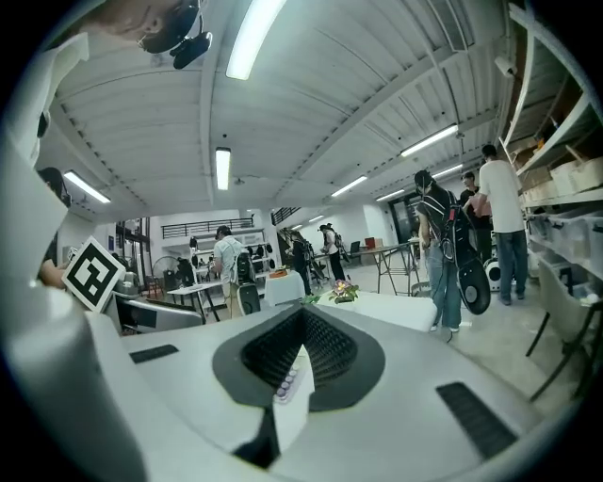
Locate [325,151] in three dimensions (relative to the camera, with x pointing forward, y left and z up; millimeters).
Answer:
(2292, -377, 1526)

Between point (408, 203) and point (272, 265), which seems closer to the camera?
point (272, 265)

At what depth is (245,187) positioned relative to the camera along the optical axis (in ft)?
11.285

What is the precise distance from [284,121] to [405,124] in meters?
2.156

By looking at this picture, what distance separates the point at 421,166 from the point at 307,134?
3.803 m

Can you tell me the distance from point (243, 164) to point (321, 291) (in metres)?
3.255

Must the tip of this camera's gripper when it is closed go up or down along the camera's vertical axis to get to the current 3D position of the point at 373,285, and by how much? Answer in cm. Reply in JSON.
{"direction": "down", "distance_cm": 101.3}

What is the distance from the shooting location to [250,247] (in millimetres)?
3433

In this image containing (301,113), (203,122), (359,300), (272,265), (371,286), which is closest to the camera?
(359,300)

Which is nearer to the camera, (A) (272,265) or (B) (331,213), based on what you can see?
(A) (272,265)

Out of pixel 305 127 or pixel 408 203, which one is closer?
pixel 305 127

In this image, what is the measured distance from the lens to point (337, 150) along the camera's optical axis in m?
2.580

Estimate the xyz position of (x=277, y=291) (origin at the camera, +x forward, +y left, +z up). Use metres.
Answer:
(2.423, 0.481, -0.981)

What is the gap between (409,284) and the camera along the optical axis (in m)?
1.464

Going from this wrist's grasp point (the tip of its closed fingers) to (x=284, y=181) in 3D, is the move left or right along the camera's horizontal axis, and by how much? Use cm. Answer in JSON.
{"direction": "left", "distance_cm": 51.9}

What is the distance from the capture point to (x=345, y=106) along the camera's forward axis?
1.530m

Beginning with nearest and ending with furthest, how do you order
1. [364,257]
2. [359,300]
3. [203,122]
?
[359,300]
[203,122]
[364,257]

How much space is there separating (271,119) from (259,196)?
108.42 inches

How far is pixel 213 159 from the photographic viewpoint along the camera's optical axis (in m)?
2.067

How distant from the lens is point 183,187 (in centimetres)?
258.4

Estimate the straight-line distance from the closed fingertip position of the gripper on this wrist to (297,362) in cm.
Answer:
30.6

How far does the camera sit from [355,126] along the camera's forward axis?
1.714 meters

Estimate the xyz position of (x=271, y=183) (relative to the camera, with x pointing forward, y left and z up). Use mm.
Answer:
(3512, 845, 1395)

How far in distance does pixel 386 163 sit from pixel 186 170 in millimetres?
4621

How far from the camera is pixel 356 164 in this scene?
10.559 feet

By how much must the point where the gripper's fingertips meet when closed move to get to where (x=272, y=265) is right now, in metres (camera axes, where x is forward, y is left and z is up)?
(3.473, 0.810, -0.706)

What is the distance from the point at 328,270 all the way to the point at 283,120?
13.030 ft
